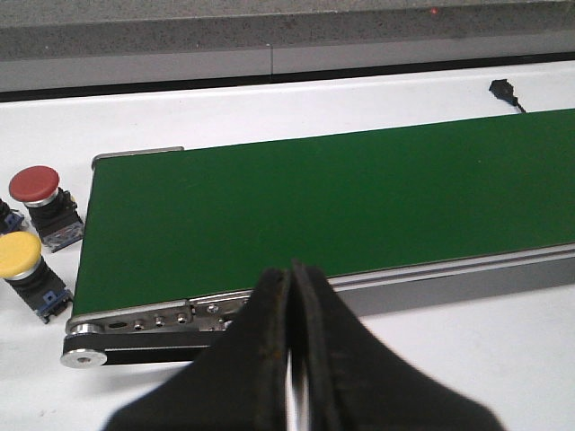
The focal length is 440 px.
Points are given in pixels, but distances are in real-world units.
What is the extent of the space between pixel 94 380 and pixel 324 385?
1.072ft

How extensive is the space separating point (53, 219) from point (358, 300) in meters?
0.269

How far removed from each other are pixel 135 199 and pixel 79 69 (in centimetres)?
26.0

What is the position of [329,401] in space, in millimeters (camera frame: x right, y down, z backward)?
(6, 31, -66)

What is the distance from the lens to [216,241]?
337mm

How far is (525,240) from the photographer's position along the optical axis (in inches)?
13.44

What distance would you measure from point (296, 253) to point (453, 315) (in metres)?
0.152

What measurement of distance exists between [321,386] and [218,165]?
33.0cm

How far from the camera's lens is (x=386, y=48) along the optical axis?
57.5 centimetres

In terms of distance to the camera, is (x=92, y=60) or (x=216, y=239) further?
(x=92, y=60)

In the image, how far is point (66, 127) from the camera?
0.511m

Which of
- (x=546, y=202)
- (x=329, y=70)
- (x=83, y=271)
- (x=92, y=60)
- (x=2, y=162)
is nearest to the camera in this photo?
(x=83, y=271)

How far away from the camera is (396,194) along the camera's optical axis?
1.214 feet

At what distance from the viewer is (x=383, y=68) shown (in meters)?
0.600

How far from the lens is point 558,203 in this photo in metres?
0.366

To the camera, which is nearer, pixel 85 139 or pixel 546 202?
pixel 546 202

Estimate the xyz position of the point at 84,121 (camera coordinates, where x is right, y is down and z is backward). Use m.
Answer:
(-0.239, -0.087, -0.520)

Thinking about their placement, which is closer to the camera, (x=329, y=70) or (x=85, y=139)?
(x=85, y=139)

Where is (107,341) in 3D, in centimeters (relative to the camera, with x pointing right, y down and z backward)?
(-11.7, 9.4, -28.6)

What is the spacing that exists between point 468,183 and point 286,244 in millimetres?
169

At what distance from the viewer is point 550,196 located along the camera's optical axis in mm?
371

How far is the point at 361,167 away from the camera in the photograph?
1.277 feet

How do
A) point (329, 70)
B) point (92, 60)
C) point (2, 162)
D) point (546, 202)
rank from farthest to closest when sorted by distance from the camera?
point (329, 70)
point (92, 60)
point (2, 162)
point (546, 202)
